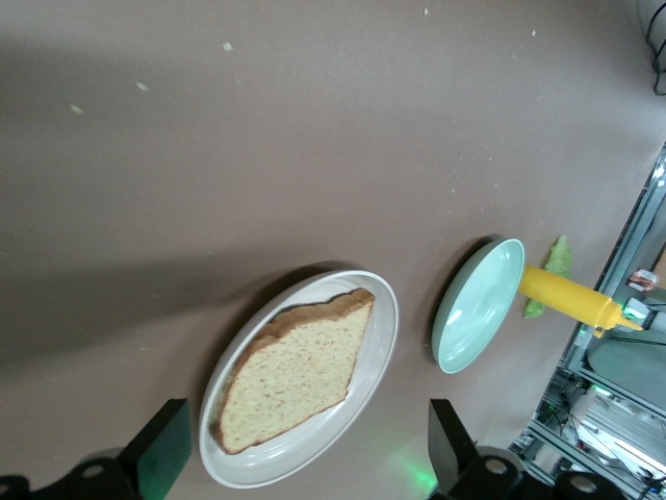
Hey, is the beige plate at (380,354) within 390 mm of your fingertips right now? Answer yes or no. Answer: yes
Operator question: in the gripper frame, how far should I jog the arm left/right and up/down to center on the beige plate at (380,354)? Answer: right by 53 mm, then down by 57 mm
